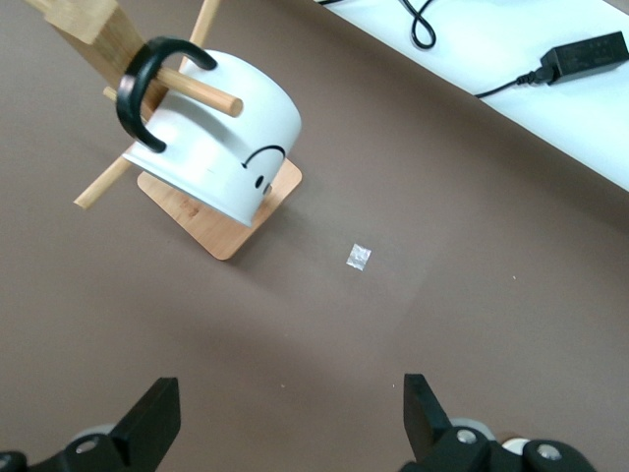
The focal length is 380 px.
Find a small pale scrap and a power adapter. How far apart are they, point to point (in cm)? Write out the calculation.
Small pale scrap: at (359, 257), depth ≈ 51.1 cm
Power adapter: at (585, 57), depth ≈ 52.7 cm
Gap across the image ≈ 42.2 cm
Depth gap = 52.7 - 51.1 = 1.6 cm
Straight-line distance = √(gap across the image² + depth gap²) = √(42.2² + 1.6²) = 42.2 cm
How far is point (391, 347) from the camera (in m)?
0.502
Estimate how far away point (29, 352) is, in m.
0.479
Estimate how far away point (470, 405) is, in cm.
50.1
